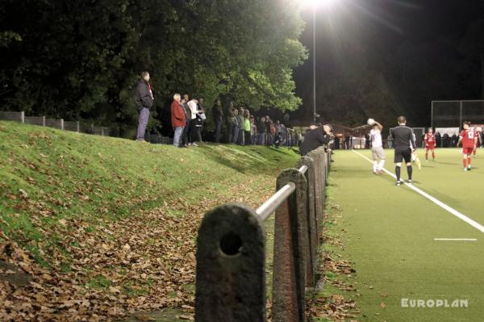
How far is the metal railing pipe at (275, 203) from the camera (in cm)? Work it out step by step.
Edge pixels: (258, 216), (294, 183)
Physical span ≈ 25.7 cm
Span in pixels = √((294 - 258)² + (216 - 183)²) = 49 px
Focal length ≈ 690 px
Distance from the camera = focal length · physical span / span in pixels = 690 · 25.7 / 49 = 361.9 cm
